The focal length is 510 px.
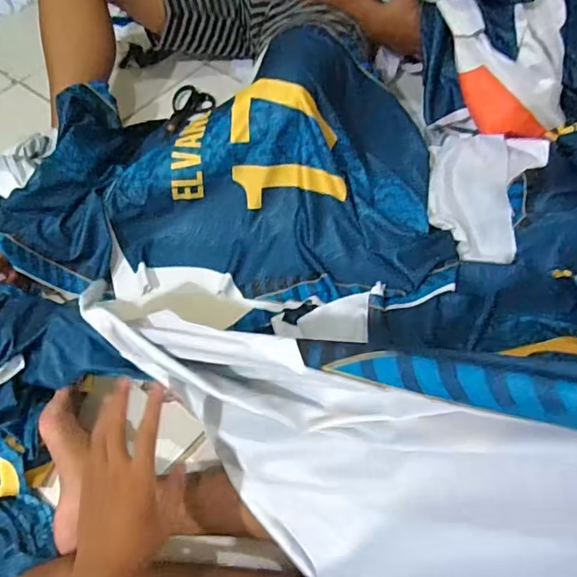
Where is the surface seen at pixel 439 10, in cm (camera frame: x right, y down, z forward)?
(24.4, -45.1, 88.9)

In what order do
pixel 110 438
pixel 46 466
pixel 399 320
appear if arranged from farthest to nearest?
pixel 399 320 → pixel 46 466 → pixel 110 438

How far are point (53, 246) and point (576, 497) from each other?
30.10 inches

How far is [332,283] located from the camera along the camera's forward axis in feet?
2.598

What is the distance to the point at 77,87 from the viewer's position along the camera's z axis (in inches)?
35.61

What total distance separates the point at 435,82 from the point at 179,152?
18.20 inches

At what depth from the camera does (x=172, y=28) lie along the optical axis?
3.500 feet

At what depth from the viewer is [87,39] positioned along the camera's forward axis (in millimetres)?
953

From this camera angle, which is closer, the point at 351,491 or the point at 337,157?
the point at 351,491

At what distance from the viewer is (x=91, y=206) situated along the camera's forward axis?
83.0 cm

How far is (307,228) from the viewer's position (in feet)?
2.784

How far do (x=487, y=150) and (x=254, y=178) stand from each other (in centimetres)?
39.8

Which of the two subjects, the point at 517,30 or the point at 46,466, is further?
the point at 517,30

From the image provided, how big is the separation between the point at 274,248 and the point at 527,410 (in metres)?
0.609

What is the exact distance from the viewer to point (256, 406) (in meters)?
0.507

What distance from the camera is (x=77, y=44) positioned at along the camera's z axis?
0.946 meters

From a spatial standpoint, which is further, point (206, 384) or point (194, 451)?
point (194, 451)

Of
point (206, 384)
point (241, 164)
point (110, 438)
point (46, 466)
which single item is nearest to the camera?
point (110, 438)

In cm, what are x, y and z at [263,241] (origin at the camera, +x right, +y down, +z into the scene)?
(-4.4, -7.8, 86.8)

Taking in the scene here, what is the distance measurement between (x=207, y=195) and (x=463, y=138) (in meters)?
0.467

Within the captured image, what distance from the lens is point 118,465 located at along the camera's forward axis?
0.436 meters

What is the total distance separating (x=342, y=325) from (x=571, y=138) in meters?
0.490

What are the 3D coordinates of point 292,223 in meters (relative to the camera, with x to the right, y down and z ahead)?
(0.005, -0.105, 0.858)
